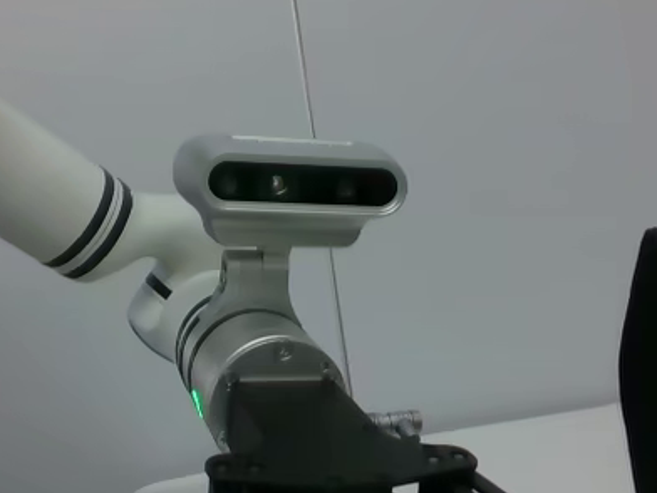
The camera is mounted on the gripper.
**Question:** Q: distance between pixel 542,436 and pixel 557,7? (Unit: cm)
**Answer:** The distance is about 34.9 cm.

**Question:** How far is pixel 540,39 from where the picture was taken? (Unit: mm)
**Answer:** The depth is 847 mm.

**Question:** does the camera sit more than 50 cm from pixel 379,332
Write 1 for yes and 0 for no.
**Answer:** 1

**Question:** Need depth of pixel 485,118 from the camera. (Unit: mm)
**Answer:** The depth is 845 mm.

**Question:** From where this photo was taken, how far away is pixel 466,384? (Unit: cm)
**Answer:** Its depth is about 85.7 cm.

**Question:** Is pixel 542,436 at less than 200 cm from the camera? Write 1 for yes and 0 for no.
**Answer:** 1

